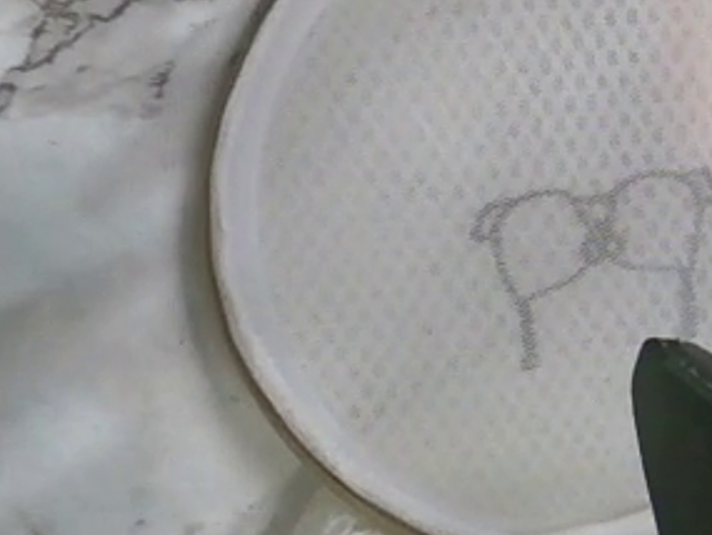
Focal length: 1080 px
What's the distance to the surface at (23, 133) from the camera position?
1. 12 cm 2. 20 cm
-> 2. 20 cm
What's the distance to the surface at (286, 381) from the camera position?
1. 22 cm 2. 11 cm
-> 1. 22 cm
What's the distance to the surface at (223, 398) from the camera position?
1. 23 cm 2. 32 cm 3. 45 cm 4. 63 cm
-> 1. 23 cm
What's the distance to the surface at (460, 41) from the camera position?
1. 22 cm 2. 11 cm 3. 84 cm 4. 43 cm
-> 1. 22 cm
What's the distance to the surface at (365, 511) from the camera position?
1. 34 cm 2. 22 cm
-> 2. 22 cm
